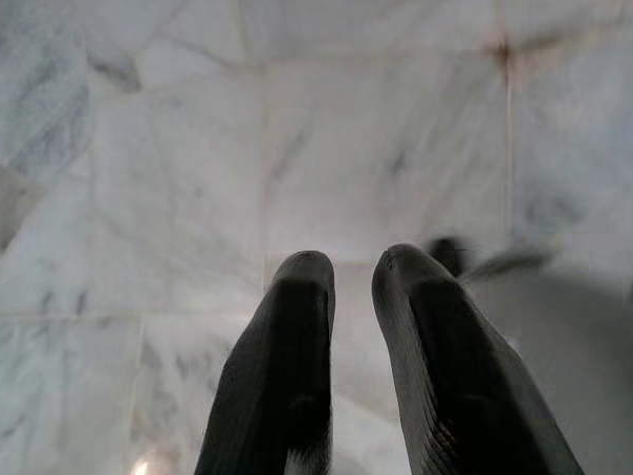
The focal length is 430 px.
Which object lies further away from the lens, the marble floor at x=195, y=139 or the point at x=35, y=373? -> point at x=35, y=373
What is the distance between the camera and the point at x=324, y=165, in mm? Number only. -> 657
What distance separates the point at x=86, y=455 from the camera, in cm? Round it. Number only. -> 80
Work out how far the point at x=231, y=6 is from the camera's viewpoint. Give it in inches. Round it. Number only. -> 27
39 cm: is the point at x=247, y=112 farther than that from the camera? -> Yes
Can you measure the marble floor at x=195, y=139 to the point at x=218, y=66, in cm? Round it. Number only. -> 12
